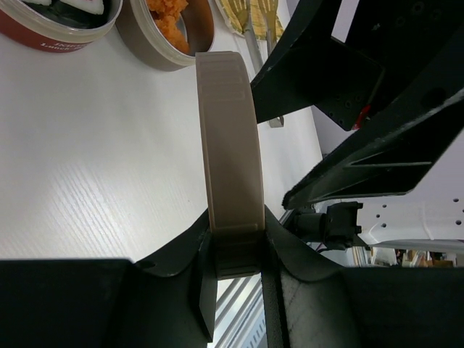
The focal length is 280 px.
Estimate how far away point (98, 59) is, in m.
0.287
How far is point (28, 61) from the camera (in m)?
0.237
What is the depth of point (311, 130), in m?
0.743
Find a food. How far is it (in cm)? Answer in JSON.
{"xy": [167, 11], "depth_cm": 33.0}
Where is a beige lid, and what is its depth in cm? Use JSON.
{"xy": [228, 119], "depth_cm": 10.1}
